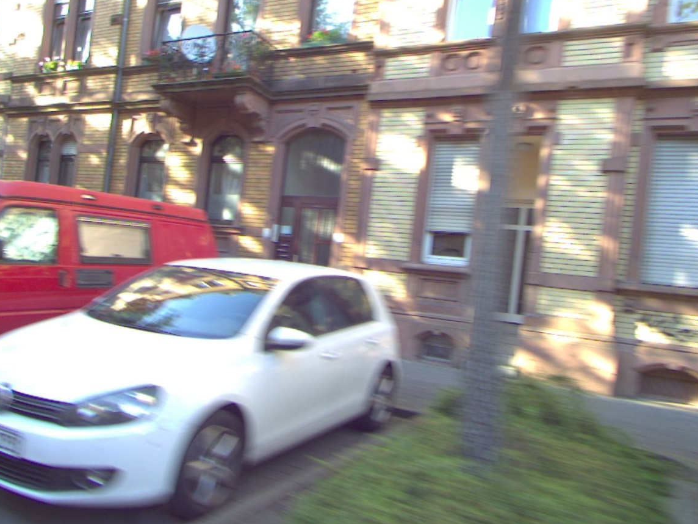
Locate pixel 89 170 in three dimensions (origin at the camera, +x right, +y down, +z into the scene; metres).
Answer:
(-6.25, -2.11, 14.18)

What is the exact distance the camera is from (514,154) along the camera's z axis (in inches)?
121

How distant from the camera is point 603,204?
9264mm

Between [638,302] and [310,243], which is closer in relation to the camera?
[638,302]

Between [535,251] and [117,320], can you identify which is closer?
[117,320]

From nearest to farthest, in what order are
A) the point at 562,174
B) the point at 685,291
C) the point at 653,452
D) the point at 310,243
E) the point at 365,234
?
the point at 653,452 < the point at 685,291 < the point at 562,174 < the point at 365,234 < the point at 310,243

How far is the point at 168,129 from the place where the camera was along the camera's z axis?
13415 millimetres

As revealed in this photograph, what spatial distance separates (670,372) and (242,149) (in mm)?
9063

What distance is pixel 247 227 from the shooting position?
1220cm

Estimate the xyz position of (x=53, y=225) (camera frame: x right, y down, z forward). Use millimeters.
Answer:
(-2809, -333, 5548)

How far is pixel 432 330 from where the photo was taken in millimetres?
10064

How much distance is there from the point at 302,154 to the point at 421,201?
3462 millimetres

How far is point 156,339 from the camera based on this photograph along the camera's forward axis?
368 cm

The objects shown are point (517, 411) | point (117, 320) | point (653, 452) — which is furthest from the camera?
point (653, 452)

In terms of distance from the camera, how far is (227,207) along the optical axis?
12977mm

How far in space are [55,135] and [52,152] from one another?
16.1 inches

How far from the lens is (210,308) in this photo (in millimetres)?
5300

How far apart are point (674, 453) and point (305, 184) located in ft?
29.2

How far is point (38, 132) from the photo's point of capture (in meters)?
15.2

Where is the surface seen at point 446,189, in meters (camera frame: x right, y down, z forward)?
(1.65, -1.18, 10.53)

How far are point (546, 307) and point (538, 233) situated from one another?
110 centimetres

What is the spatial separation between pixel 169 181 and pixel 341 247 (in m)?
4.56

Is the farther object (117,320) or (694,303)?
(694,303)
